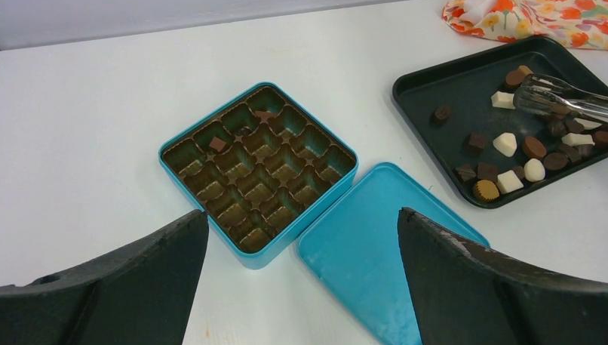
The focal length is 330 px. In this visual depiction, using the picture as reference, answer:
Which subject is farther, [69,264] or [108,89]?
[108,89]

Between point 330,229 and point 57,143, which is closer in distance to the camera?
point 330,229

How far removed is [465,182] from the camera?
0.441 metres

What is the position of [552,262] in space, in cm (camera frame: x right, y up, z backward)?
(31.3, -11.3, -40.3)

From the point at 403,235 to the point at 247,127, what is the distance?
1.167 ft

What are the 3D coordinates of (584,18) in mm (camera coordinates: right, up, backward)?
(522, 287, -599)

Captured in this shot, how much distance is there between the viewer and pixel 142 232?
400 mm

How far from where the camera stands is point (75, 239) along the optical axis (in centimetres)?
39.2

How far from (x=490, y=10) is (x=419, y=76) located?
188 mm

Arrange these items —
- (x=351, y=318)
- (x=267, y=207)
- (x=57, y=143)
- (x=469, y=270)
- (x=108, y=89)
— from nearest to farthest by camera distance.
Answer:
1. (x=469, y=270)
2. (x=351, y=318)
3. (x=267, y=207)
4. (x=57, y=143)
5. (x=108, y=89)

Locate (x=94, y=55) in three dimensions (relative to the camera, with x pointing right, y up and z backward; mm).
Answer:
(-348, 194, -539)

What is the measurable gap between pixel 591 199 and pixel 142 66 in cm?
70.2

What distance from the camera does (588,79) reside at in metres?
0.536

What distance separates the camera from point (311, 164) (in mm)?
403

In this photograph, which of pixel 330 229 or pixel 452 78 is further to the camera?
pixel 452 78

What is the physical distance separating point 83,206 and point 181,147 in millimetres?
149

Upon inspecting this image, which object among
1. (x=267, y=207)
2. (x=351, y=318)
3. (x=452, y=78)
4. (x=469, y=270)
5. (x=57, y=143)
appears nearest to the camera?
(x=469, y=270)

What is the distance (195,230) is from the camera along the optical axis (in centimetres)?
13.1

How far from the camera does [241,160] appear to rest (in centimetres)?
43.6

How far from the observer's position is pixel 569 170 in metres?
0.441

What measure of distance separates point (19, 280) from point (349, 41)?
577 millimetres

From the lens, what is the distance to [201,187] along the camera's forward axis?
41.3cm

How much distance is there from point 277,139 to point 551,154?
0.392m
